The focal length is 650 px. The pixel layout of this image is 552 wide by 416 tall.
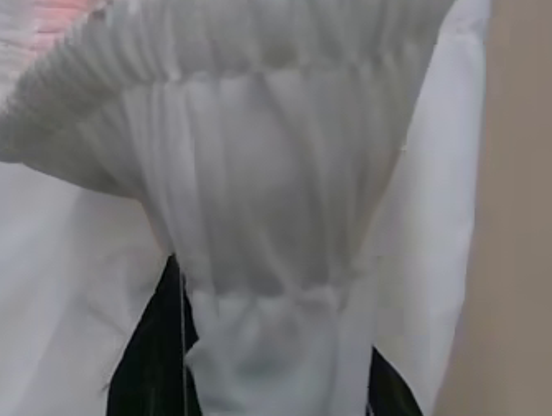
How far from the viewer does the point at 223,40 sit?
0.183 feet

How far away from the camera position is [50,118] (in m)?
0.07

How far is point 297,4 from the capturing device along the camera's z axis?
0.06m

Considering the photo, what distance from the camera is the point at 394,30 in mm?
61

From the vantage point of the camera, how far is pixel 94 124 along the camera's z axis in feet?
0.21

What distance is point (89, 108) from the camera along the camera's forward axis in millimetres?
62

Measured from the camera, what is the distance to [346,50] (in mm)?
59

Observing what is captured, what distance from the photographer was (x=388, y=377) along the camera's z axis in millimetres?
68
